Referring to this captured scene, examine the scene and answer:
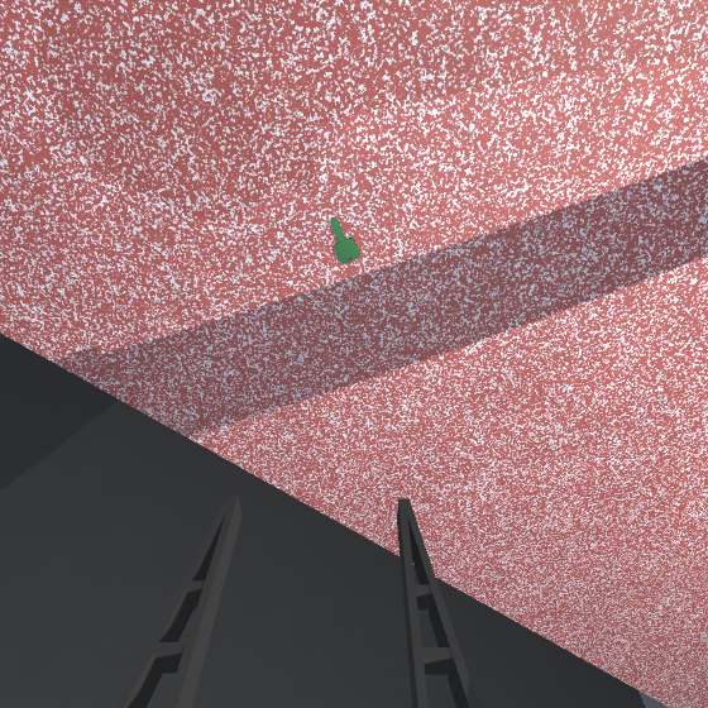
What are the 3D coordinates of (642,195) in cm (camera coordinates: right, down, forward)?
(22.6, -12.4, 34.9)

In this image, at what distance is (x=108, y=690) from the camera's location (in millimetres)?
482

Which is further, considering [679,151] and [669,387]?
[669,387]

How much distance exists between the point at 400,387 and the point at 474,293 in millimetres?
119

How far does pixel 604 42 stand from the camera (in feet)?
0.98

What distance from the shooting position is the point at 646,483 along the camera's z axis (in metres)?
0.51

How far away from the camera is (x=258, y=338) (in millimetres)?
419

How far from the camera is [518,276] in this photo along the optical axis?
38.4 centimetres

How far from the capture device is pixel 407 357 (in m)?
0.43

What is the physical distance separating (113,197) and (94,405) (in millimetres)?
463

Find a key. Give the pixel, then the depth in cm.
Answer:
[344,244], 36.9 cm

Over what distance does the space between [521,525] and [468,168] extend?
432mm

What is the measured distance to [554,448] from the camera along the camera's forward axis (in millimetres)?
487

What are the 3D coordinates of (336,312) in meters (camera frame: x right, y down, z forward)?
(-0.016, -0.037, 0.405)

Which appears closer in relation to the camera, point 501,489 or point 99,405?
point 501,489

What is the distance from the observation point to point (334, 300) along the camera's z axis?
1.306 feet

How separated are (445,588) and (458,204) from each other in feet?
2.99

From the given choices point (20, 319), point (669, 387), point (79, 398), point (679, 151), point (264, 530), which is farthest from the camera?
point (264, 530)
